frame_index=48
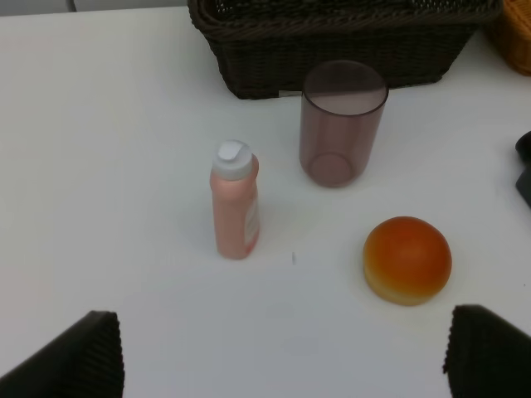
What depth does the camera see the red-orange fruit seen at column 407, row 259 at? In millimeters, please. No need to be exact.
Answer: 369 mm
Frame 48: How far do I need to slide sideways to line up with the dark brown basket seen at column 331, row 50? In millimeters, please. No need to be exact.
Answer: right: 58 mm
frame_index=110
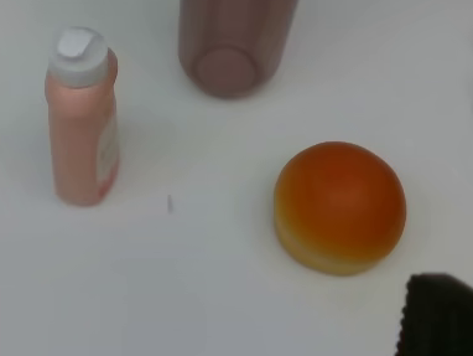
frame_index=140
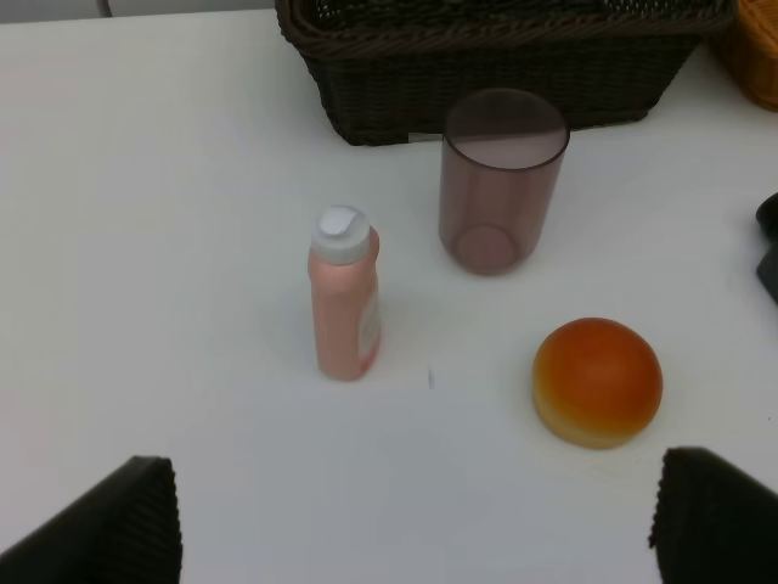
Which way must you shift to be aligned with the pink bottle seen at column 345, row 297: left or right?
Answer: left
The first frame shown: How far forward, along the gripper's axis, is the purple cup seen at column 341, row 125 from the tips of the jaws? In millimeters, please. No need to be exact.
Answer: 277 mm
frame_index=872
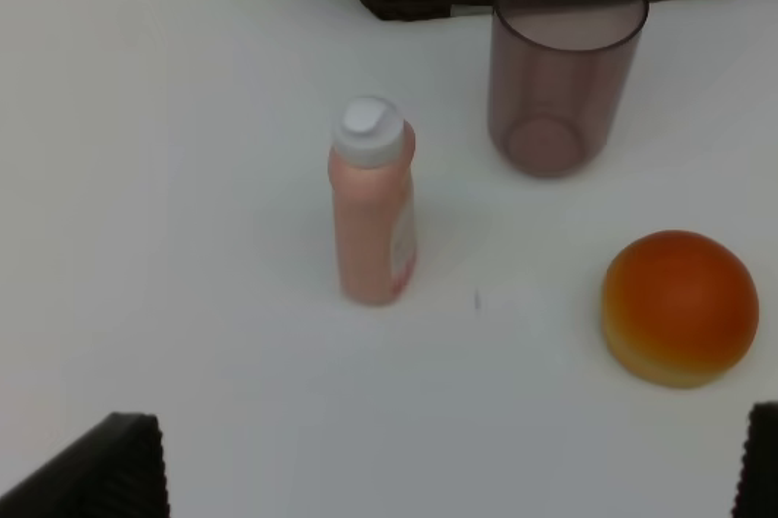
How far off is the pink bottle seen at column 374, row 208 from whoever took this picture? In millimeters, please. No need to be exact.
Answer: 349 mm
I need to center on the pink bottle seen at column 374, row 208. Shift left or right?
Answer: left
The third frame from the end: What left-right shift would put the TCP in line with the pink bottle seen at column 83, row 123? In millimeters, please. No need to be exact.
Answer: left: 26 mm
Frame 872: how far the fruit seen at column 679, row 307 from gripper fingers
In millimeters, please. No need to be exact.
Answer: 262 mm
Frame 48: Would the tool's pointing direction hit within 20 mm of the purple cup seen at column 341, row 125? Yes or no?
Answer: no
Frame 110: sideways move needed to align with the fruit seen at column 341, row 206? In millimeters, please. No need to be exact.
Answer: right: 99 mm
